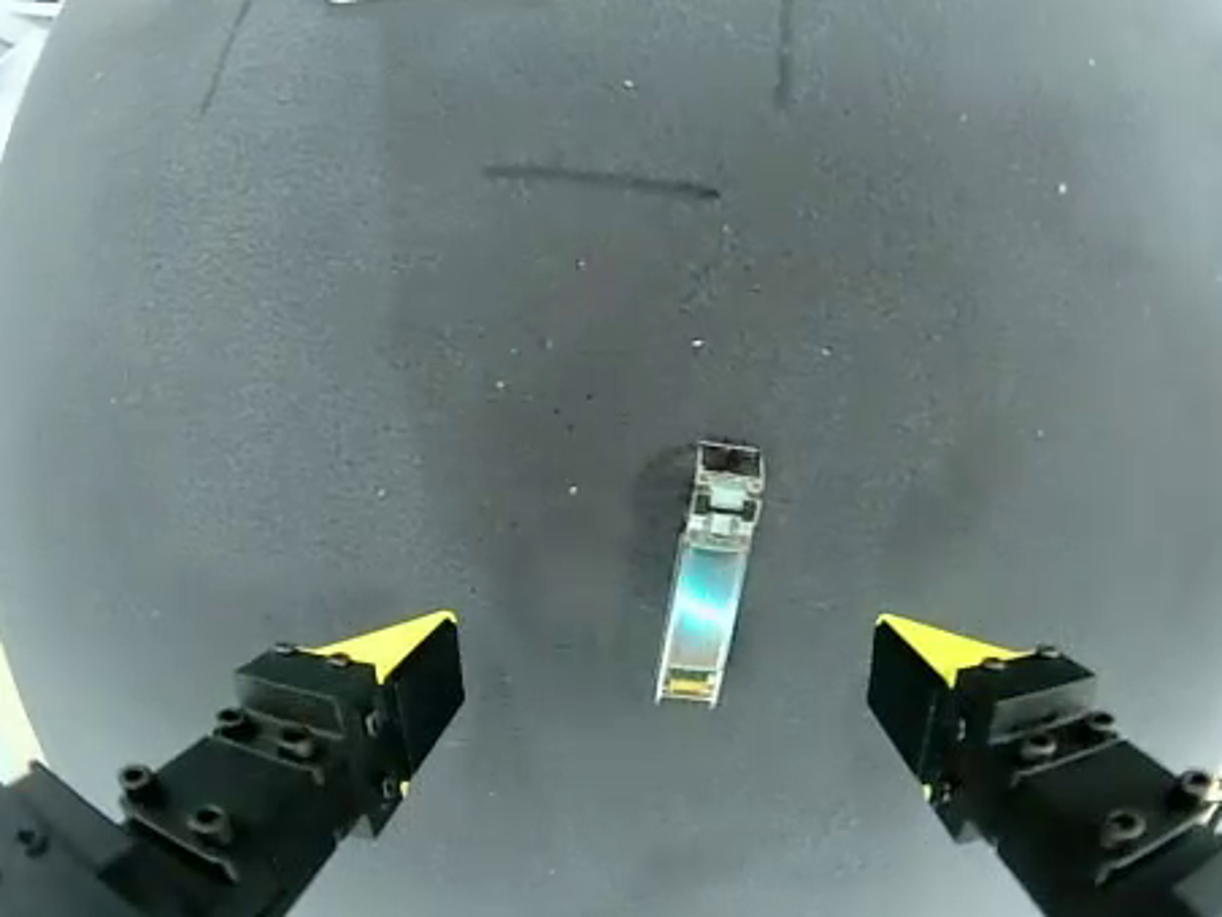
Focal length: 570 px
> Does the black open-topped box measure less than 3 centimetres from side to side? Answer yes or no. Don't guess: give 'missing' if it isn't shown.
missing
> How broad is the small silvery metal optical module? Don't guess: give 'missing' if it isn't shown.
That'd be about 1.5 centimetres.
